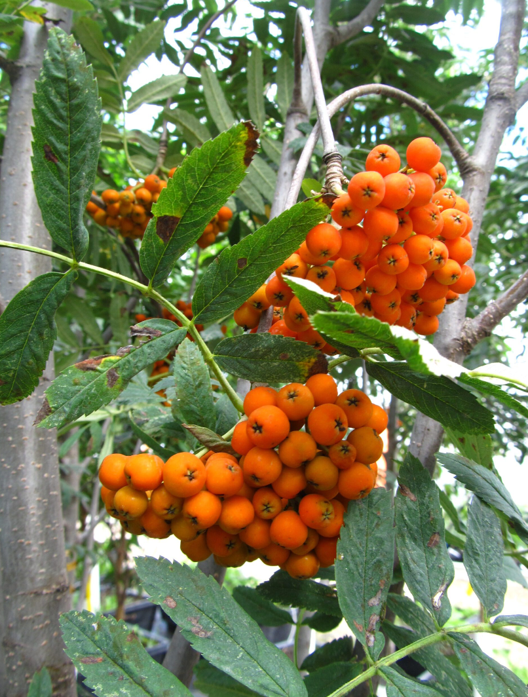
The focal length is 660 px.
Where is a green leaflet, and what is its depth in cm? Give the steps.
Location: (65, 141)
Endpoints: (61, 30), (75, 258)
Size in the image = √((75 - 61)² + (258 - 30)²) = 228 px
Real size ≈ 5.2 cm
Distance = focal length · real size / size in the image = 660 · 5.2 / 228 = 15.1 cm
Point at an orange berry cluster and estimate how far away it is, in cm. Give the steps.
Location: (260, 482)
Endpoints: (122, 524), (381, 443)
Size in the image = √((381 - 122)² + (524 - 443)²) = 271 px
Real size ≈ 6.3 cm
Distance = focal length · real size / size in the image = 660 · 6.3 / 271 = 15.3 cm
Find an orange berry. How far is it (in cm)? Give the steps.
Location: (184, 475)
Endpoints: (182, 497), (186, 452)
Size in the image = √((186 - 182)² + (497 - 452)²) = 45 px
Real size ≈ 1.0 cm
Distance = focal length · real size / size in the image = 660 · 1.0 / 45 = 14.7 cm
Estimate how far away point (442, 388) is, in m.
0.145
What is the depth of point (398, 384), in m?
0.151
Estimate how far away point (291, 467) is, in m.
0.153
